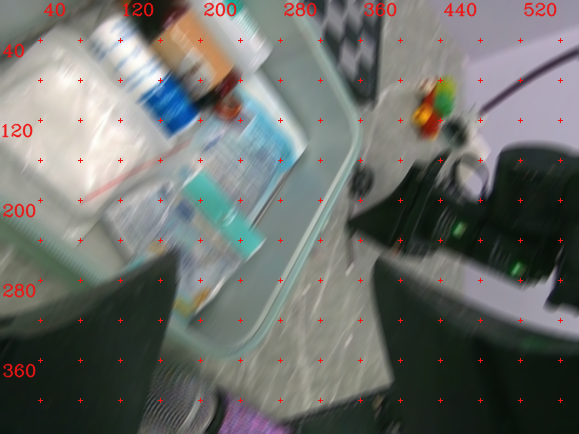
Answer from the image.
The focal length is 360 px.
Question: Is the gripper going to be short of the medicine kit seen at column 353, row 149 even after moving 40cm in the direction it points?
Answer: no

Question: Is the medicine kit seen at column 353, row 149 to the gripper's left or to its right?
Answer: right

